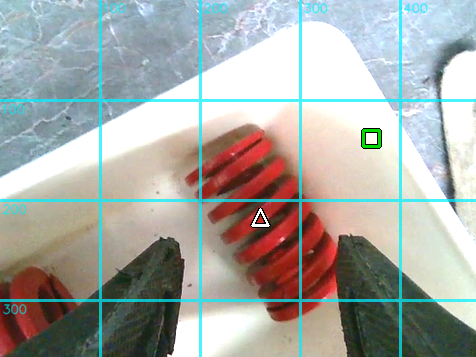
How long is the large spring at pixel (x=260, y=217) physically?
Approx. 2.2 inches
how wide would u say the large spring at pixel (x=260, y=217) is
Approx. 1.1 inches
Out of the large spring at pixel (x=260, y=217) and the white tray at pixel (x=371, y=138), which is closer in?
The white tray
